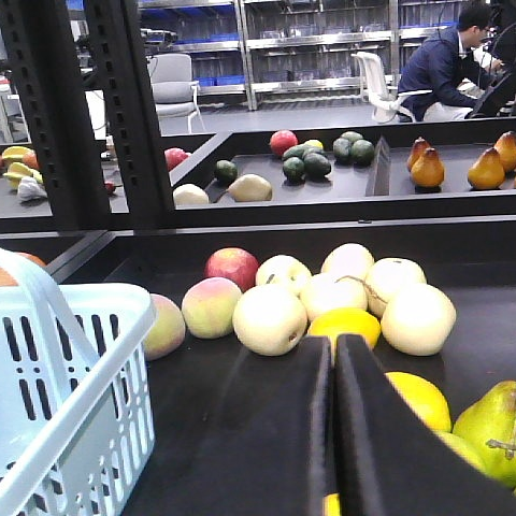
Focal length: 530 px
Prompt: need to line up on the basket at (71, 432), how much each way
Round it.
Response: left: 0.15 m, down: 0.15 m

Prompt: do i go right to grab the lemon at (423, 397)? True or false?
Response: true

Prompt: In the wrist cam view, is the lemon at (423, 397) up or down from where the gripper points, and by how much? Round it.
Response: down: 0.21 m

Prompt: How far ahead, along the approach direction, is the lemon at (423, 397) from the gripper fingers? Round it.
Response: around 0.27 m

Prompt: How far is it, along the gripper's heading, from the fingertips to the basket at (71, 432)? Round it.
Response: around 0.16 m

